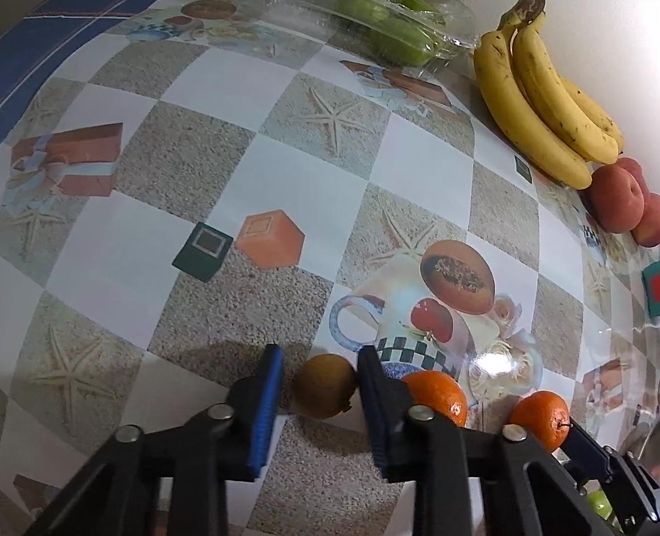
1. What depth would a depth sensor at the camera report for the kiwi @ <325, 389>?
About 11.0 cm.
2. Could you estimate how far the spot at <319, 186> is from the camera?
About 15.7 cm.
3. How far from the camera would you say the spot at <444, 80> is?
About 23.1 cm.
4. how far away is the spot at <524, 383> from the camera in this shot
About 15.7 cm.
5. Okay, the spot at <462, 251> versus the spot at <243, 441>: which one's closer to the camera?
The spot at <243, 441>.
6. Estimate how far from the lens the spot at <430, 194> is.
About 17.5 cm.
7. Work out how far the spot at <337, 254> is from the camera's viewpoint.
About 14.9 cm.
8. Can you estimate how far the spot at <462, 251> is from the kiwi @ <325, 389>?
About 11.2 cm.
